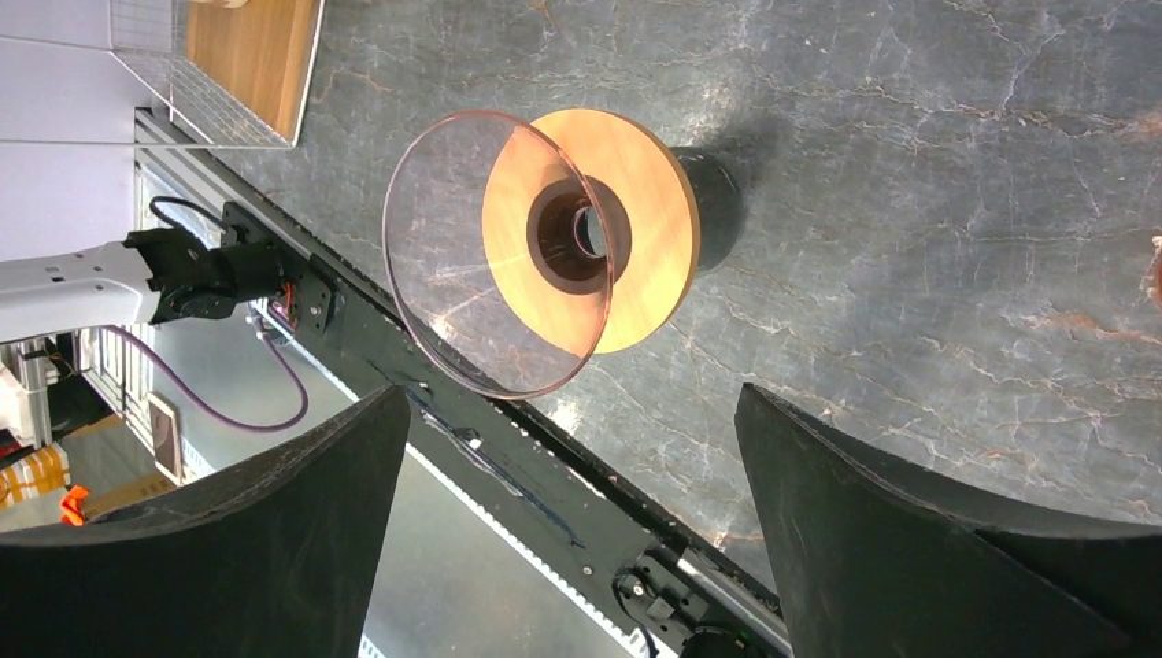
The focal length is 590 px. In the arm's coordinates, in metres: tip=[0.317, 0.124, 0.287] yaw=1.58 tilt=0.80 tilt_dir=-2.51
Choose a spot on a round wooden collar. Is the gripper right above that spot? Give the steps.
Round wooden collar: pixel (550, 281)
Going straight down, the gripper lands at: (796, 259)
Offset right in the image ≈ -0.095 m
Offset up in the image ≈ 0.001 m
Image right, in the arm's axes = (cos(yaw), sin(yaw)) = (cos(1.58), sin(1.58)) = (-0.009, 1.000)
Image up, in the arm's axes = (-sin(yaw), cos(yaw)) = (-1.000, -0.009)
Move = offset right × image right + offset up × image up = -0.095 × (-0.009, 1.000) + 0.001 × (-1.000, -0.009) = (0.000, -0.095) m
Goal = tip + move = (0.317, 0.124) + (0.000, -0.095) = (0.317, 0.029) m
Length of the move = √(0.000² + (-0.095)²) = 0.095 m
Lined up (within 0.02 m)? 0.095 ≥ 0.02, so no
